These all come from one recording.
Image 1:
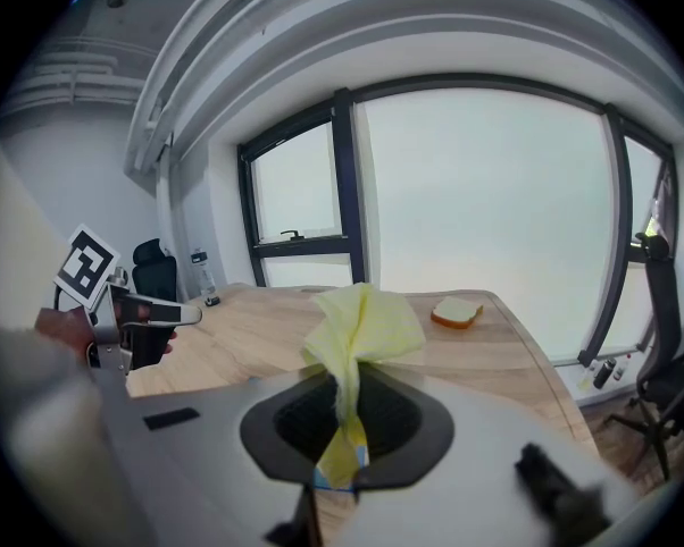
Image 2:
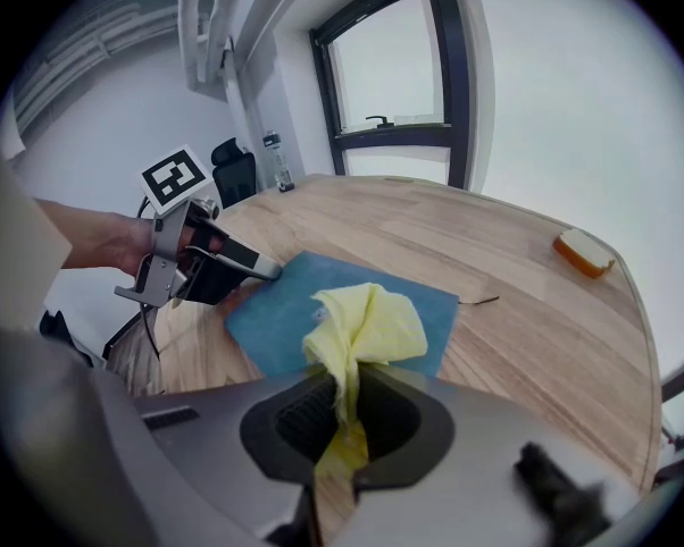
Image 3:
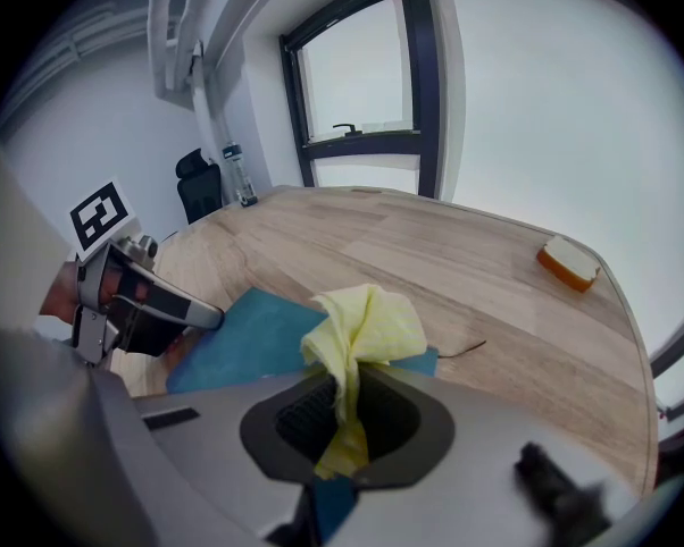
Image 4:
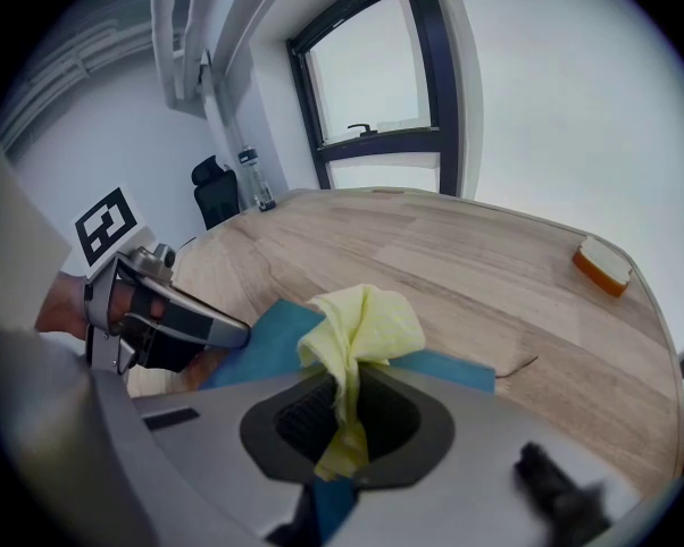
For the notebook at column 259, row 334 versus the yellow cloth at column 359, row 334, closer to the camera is the yellow cloth.
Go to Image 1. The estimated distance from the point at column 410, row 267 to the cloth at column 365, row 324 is 89.0 centimeters.
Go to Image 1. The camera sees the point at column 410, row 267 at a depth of 91.1 centimeters.
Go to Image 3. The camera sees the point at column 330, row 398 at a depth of 8.0 centimeters.
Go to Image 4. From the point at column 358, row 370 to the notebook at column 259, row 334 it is 11.1 centimeters.
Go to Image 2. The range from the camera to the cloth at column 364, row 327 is 10.6 centimeters.
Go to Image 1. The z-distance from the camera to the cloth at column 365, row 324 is 10.3 centimeters.
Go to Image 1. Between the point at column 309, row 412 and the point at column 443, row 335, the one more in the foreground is the point at column 309, row 412.
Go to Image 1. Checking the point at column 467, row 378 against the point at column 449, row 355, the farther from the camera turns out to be the point at column 449, row 355.
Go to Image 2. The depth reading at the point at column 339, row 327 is 10.1 centimeters.
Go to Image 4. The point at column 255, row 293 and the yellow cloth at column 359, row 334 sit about 18.3 centimeters from each other.
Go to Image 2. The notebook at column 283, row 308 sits 17.3 centimeters from the camera.
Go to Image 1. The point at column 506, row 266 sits 66.7 centimeters from the camera.
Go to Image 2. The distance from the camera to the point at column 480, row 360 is 10.1 centimeters.
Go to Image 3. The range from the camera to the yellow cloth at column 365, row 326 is 10.6 centimeters.
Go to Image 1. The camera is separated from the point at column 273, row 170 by 113.5 centimeters.
